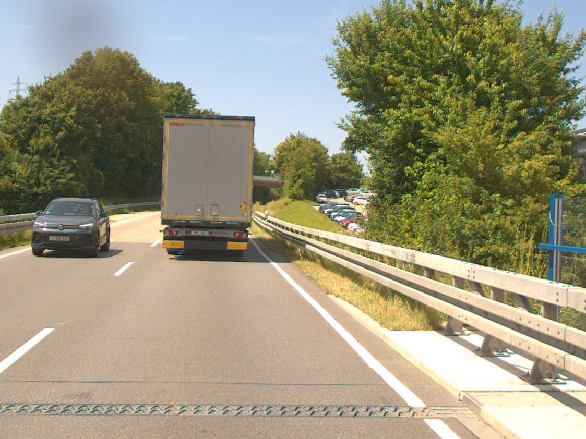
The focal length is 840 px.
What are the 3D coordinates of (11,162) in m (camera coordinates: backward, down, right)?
(-64.36, -4.20, -21.94)

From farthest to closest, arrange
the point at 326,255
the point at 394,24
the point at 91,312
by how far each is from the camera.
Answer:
the point at 394,24
the point at 326,255
the point at 91,312

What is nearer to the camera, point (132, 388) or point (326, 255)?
point (132, 388)

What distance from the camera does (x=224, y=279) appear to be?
687 inches

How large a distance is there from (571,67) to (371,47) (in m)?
6.56

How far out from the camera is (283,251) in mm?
28847

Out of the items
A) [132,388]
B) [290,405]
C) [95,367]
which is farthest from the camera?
[95,367]

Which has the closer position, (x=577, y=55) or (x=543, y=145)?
(x=543, y=145)

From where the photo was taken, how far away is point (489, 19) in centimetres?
2674

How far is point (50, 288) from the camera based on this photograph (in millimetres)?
14938

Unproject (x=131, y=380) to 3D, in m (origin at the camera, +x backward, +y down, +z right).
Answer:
(-7.23, 1.33, -1.40)

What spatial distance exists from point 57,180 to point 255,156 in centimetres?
4823

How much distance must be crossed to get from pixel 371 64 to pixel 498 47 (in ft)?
16.2

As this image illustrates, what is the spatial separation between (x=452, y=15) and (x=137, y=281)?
15.7 meters

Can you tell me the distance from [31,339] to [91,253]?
15257 millimetres

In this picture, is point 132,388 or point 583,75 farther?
point 583,75

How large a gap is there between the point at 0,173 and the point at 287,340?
58.1 m

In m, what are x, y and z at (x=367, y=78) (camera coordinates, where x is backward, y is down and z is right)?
(-29.09, -4.59, 2.54)

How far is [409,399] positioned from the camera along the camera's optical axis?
6.74 m

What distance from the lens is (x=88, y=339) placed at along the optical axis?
31.3 ft

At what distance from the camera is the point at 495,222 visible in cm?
2177

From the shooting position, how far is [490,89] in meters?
25.4

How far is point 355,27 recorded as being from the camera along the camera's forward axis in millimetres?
29063
